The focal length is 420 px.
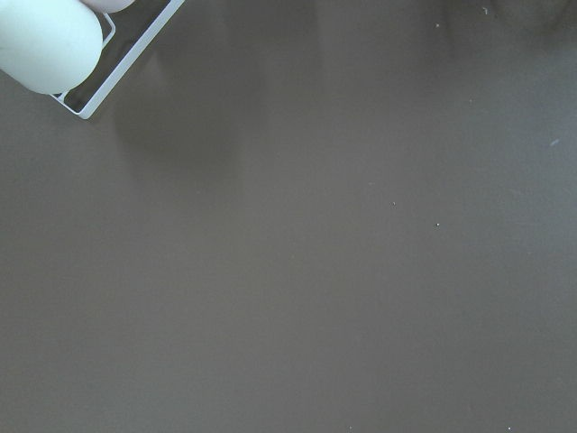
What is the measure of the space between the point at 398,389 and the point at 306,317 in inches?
3.82

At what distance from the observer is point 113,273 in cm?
36.9

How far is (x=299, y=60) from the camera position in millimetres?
380

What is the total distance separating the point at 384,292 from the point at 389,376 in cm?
7.0

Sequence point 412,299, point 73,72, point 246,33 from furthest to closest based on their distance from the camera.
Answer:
1. point 246,33
2. point 412,299
3. point 73,72

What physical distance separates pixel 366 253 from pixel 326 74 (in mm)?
164

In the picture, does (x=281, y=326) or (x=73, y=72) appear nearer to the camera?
(x=73, y=72)

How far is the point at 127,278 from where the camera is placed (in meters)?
0.37

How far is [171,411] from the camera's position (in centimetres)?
35.8

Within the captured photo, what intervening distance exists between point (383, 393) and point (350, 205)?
0.532ft

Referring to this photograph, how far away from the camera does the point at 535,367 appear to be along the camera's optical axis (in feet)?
1.15

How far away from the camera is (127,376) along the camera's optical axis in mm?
361

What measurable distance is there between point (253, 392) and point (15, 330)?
217mm

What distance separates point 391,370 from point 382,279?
0.08 metres

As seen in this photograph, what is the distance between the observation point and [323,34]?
38.1 centimetres

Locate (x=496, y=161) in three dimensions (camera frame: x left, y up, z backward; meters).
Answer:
(-0.181, 0.050, -0.367)

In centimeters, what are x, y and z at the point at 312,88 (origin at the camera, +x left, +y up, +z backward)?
(-2.1, 11.7, -37.7)

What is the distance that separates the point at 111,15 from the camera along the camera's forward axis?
38.1 cm

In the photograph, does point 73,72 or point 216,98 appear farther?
point 216,98

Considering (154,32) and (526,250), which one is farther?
(154,32)

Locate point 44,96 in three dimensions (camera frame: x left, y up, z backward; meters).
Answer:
(0.224, 0.113, -0.383)

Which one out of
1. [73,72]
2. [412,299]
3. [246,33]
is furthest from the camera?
[246,33]

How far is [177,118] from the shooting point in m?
0.38
